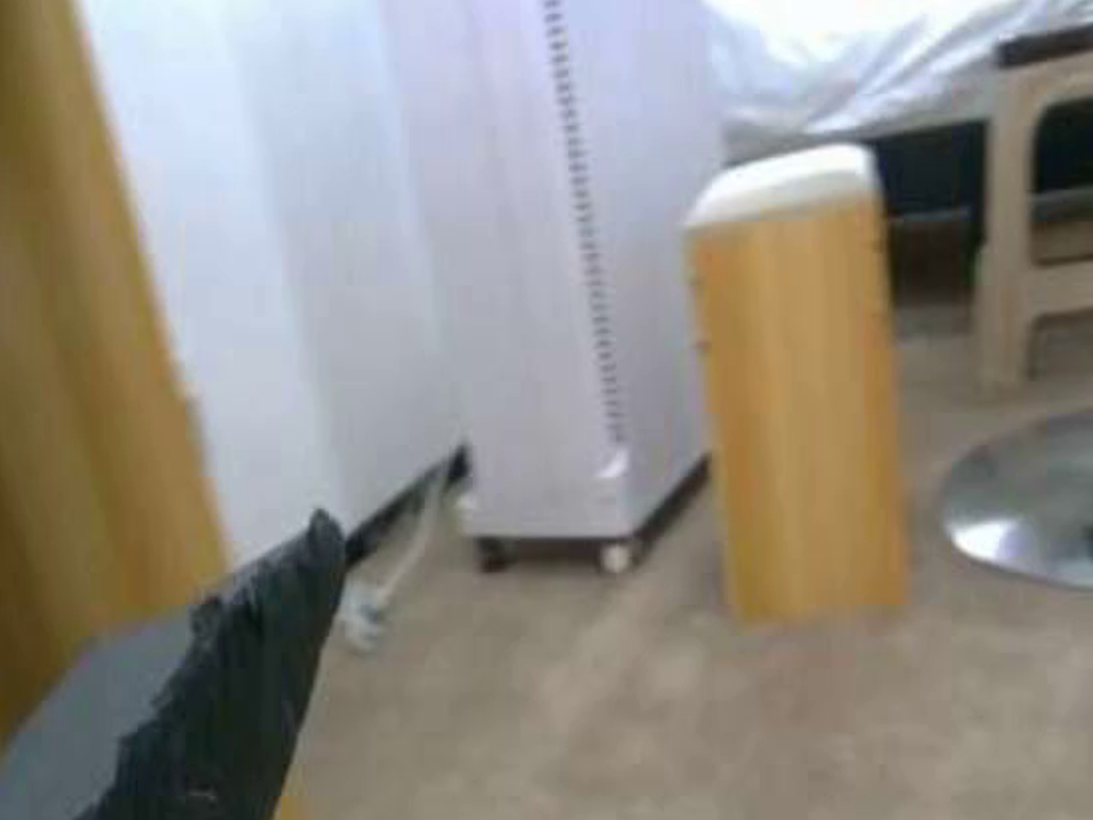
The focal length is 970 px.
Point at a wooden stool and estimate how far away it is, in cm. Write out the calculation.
Position in the image: (786, 230)
Edge pixels: (708, 394), (893, 373)
Size in pixels = sqrt((893 - 708)**2 + (394 - 373)**2) = 186 px
Real size ~ 21.9 cm
Distance from the camera = focal length * real size / size in pixels = 970 * 21.9 / 186 = 114.2 cm
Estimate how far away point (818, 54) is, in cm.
217.4
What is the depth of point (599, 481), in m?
1.410
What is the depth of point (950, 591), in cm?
119.8
